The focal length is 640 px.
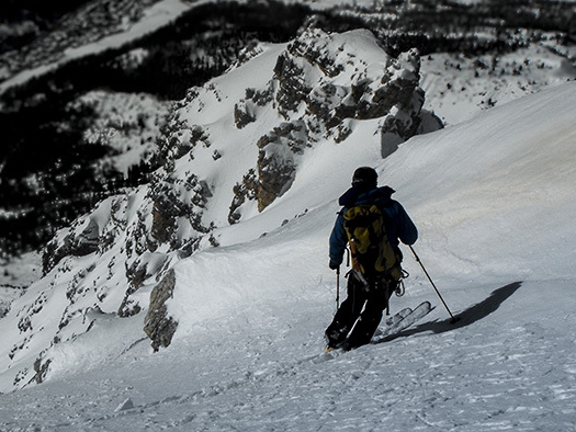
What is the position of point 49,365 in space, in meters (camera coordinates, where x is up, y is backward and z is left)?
(-5.46, -23.07, 8.69)

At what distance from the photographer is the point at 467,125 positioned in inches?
791

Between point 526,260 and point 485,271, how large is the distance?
2.54ft

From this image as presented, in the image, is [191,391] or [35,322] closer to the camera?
[191,391]

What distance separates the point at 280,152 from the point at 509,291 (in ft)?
117

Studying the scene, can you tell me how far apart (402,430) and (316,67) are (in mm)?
47707

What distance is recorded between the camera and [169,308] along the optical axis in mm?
16729

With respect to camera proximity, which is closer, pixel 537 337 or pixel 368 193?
pixel 537 337

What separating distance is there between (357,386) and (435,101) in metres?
65.0

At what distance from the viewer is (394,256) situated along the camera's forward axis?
9.08 meters

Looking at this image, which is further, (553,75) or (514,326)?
(553,75)

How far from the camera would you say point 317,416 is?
5.91 metres

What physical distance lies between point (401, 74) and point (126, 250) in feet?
140

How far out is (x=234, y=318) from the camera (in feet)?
48.2

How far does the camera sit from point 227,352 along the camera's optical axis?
12241 mm

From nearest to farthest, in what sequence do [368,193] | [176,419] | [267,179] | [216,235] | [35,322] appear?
[176,419], [368,193], [216,235], [267,179], [35,322]

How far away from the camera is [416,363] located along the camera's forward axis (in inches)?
286

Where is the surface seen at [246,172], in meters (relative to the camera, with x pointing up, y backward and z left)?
(3.61, -52.84, 3.48)

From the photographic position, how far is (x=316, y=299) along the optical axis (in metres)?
13.5

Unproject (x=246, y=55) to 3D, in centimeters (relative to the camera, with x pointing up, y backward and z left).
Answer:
(1974, -7786, 513)

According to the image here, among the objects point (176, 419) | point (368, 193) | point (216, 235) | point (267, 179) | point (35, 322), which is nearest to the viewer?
point (176, 419)

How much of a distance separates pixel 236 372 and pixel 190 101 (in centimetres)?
7091

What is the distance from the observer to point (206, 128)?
6598 cm
